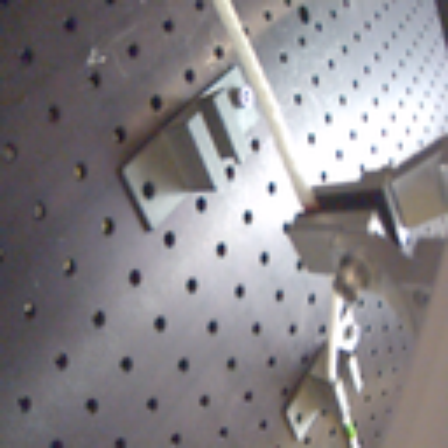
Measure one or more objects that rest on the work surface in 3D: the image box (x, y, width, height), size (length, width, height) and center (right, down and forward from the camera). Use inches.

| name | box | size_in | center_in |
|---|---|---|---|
| gray metal bracket | [122, 66, 137, 165] | [3.5, 1.5, 1.2] | [-0.3, -1.3, 7.6] |

